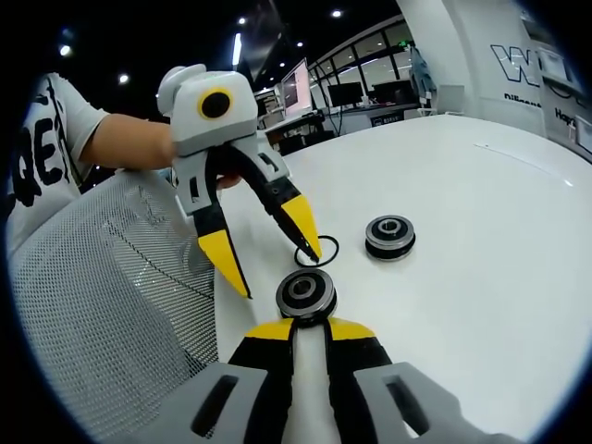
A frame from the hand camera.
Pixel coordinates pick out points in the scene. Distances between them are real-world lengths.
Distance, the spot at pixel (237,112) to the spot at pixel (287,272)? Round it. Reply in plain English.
15 centimeters
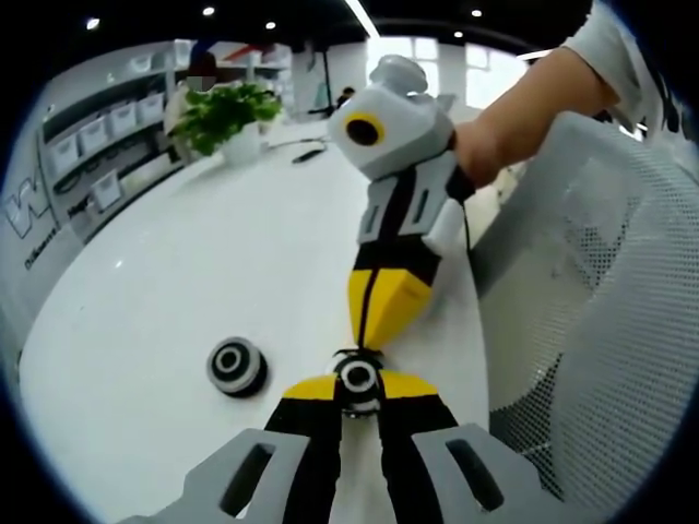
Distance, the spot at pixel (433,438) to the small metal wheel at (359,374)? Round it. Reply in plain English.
7 centimeters
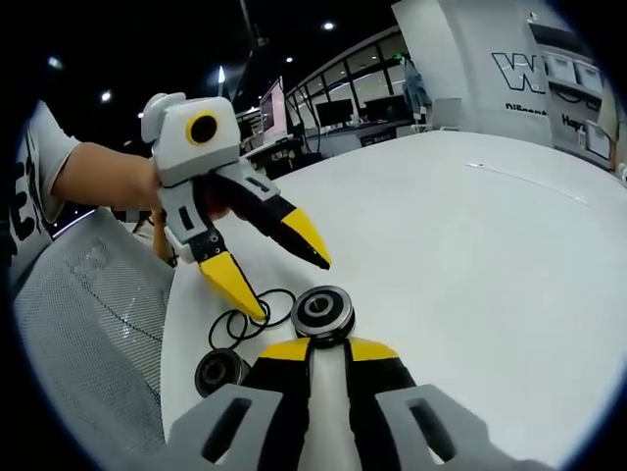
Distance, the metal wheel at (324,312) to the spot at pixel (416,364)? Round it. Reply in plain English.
7 centimeters
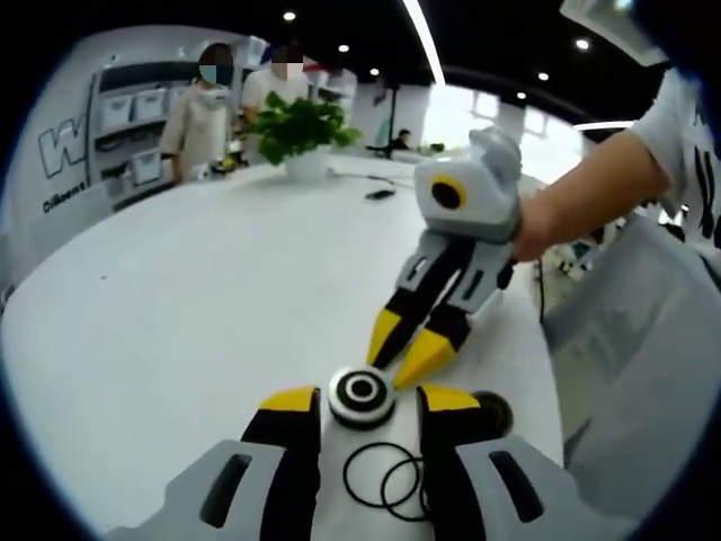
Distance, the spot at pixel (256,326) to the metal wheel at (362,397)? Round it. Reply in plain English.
12 centimeters
